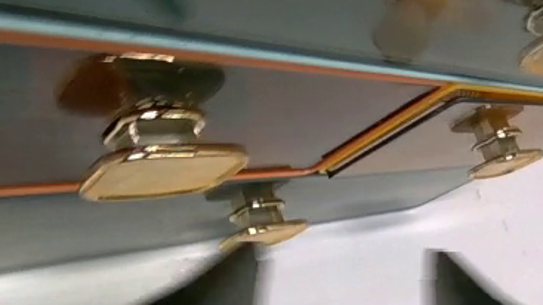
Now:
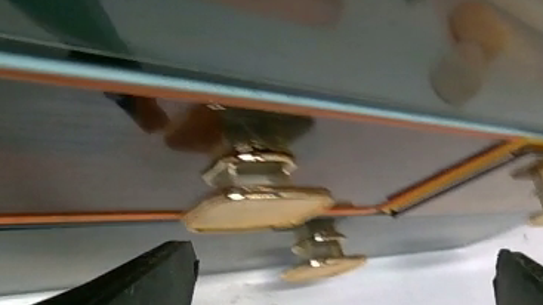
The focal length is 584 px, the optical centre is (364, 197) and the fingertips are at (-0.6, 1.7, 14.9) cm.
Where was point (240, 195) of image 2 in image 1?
[140, 156]
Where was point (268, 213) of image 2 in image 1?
[180, 177]
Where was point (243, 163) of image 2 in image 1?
[144, 121]
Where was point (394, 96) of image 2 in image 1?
[316, 42]
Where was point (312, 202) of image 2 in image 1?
[225, 160]
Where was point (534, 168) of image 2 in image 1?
[475, 119]
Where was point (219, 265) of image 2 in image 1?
[155, 240]
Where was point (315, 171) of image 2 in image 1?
[233, 128]
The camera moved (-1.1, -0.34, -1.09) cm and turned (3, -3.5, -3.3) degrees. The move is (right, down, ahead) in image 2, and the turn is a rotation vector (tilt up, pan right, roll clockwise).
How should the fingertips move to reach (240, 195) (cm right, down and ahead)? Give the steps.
Match in image 1: (140, 156)
Lens distortion: small
Without the rotation = (140, 156) rotated by (-3, 3.5, 3.3) degrees = (182, 176)
Shift in x = 182 - 240 = -58 px
Pixels from centre = 182 - 364 = -182 px
Depth = (focal length · move right - pixels from centre · move ahead) / shift = (584 · (-1.1) - (-182) · (-1.09)) / (-58) = (-642.4 - 198.38) / (-58) = -840.78 / (-58) = 14.5 cm
Right of the camera = (x - centre x) · depth / focal length = (240 - 364) · 14.5 / 584 = -3.1 cm
Down from the camera = (y - centre y) · depth / focal length = (195 - 197) · 14.5 / 584 = 0.0 cm
From the fingertips = (right, down, depth) - fingertips = (-3.1, 0.0, 14.5) - (-0.6, 1.7, 14.9) = (-2.5, -1.7, -0.4) cm
Between the fingers? maybe
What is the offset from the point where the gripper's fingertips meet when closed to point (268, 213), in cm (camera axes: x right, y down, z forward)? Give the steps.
Match in image 1: (180, 177)
Lens distortion: small
Without the rotation = (180, 177) rotated by (-3, 3.5, 3.3) degrees = (219, 198)
Shift in x = 219 - 268 = -49 px
Pixels from centre = 219 - 364 = -145 px
Depth = (focal length · move right - pixels from centre · move ahead) / shift = (584 · (-1.1) - (-145) · (-1.09)) / (-49) = (-642.4 - 158.05) / (-49) = -800.45 / (-49) = 16.3 cm
Right of the camera = (x - centre x) · depth / focal length = (268 - 364) · 16.3 / 584 = -2.7 cm
Down from the camera = (y - centre y) · depth / focal length = (213 - 197) · 16.3 / 584 = 0.4 cm
From the fingertips = (right, down, depth) - fingertips = (-2.7, 0.4, 16.3) - (-0.6, 1.7, 14.9) = (-2.1, -1.3, 1.4) cm
Between the fingers? no
